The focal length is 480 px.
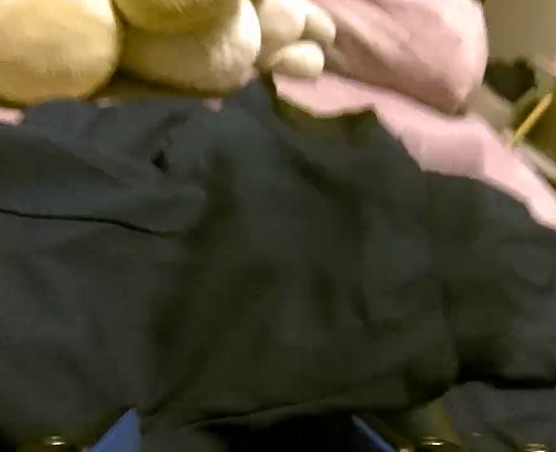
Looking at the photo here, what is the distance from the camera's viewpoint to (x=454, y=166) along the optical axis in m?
0.569

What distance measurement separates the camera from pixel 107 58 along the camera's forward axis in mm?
393

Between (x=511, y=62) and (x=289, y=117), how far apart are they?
2348 millimetres

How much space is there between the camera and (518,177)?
65.5 centimetres

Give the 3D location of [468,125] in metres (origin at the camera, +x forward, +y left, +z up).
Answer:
(0.801, -0.343, 0.190)

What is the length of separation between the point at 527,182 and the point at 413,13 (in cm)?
32.6

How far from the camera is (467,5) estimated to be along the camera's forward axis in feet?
2.506

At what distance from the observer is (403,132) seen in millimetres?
607

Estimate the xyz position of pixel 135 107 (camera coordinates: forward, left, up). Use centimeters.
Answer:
(33.2, 10.2, 8.9)

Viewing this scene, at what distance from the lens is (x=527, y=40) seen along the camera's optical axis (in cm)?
232.5

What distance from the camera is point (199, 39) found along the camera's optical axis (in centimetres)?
42.6

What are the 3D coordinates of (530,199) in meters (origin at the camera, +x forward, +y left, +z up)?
(0.597, -0.351, 0.048)

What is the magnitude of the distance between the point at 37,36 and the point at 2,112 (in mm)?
72

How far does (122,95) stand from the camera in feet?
1.406

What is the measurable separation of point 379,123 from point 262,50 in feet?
0.702

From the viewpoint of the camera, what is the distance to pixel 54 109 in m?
0.274
